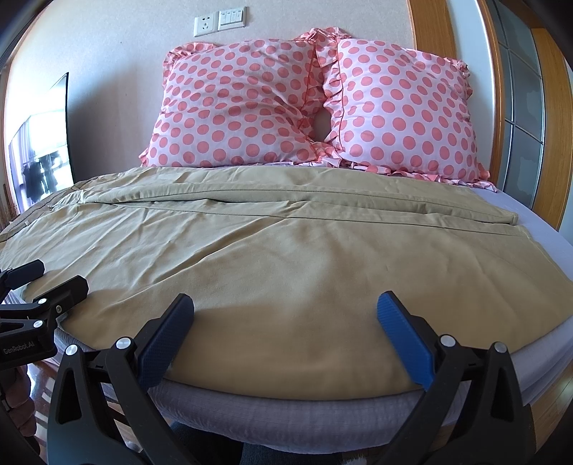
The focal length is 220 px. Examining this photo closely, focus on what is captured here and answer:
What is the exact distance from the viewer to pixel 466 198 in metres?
0.278

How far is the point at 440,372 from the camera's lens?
0.046 metres

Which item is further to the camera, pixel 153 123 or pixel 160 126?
pixel 153 123

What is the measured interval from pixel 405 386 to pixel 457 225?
0.200 m

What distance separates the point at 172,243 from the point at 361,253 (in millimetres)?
155

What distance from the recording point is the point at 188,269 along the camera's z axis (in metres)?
0.139

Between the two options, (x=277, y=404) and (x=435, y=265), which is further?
(x=435, y=265)

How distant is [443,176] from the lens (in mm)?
387

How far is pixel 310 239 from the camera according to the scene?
17.6 centimetres

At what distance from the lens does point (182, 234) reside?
0.188 meters

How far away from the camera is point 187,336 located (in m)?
0.095

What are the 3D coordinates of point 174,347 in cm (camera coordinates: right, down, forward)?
(-5.0, 5.2, 8.0)

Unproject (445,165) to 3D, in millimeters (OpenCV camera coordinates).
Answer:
(343, -143, 367)

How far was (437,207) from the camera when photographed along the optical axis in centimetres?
22.2

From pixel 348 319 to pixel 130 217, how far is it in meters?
0.262

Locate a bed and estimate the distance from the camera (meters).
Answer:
(286, 411), 0.065 meters

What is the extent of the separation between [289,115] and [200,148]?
22.8 cm

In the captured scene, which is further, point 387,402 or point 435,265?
point 435,265
